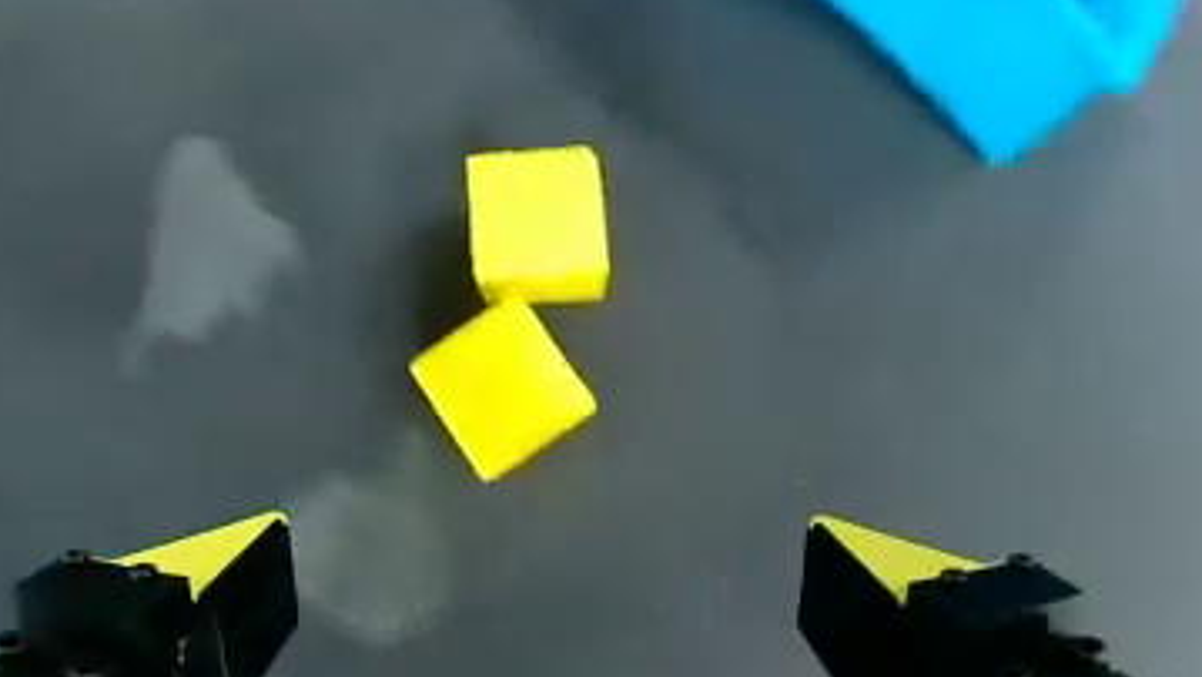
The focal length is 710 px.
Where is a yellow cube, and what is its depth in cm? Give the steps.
Pixel: (500, 387)
Endpoints: (463, 329), (544, 448)
Size in the image = sqrt((544 - 463)**2 + (448 - 329)**2) = 144 px
True size ~ 3.2 cm
Depth = focal length * true size / size in the image = 710 * 3.2 / 144 = 15.8 cm
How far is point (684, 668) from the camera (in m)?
0.164
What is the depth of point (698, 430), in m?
0.182
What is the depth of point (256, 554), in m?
0.099
